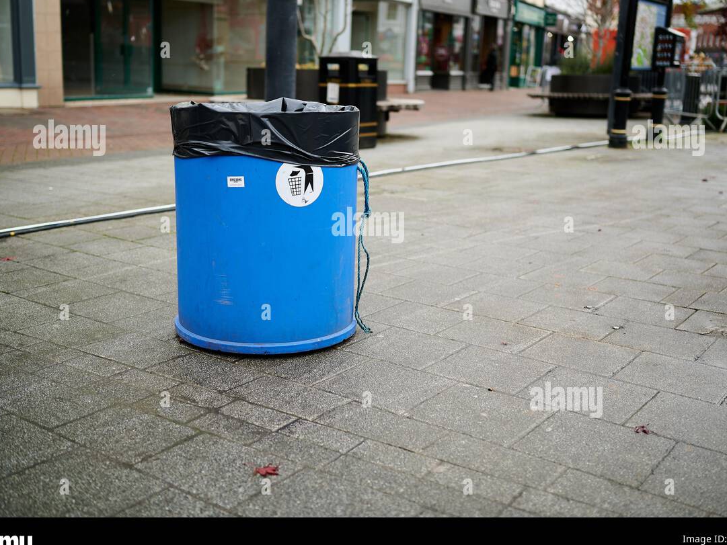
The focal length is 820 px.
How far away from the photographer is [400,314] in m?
5.08

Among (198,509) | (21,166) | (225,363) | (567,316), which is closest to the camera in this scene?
(198,509)

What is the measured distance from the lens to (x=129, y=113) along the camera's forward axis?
688 inches

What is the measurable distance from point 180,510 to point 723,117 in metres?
19.1

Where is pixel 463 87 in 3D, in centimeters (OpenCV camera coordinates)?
(422, -787, 3461)

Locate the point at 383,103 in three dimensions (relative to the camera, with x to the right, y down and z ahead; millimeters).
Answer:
(346, -2998, 14506)

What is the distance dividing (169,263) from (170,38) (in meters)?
17.7

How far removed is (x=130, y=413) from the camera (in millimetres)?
3571

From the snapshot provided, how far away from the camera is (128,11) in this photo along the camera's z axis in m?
19.4

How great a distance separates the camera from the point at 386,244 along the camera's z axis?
22.8ft

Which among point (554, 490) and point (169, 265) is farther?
point (169, 265)

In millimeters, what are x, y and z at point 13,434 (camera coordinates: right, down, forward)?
(-1420, 658, 3349)

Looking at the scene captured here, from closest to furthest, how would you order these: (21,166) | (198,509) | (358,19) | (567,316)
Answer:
1. (198,509)
2. (567,316)
3. (21,166)
4. (358,19)

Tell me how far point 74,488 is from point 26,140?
1083 centimetres

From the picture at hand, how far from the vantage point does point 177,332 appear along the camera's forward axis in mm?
4505

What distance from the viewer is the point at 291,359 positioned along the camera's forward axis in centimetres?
427

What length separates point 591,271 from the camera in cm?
620

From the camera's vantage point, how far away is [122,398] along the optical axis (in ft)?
12.2

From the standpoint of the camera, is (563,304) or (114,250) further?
(114,250)

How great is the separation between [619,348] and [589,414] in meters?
0.99

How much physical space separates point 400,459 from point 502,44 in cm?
3820

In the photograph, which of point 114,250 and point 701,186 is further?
point 701,186

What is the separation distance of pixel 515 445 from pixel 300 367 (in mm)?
1261
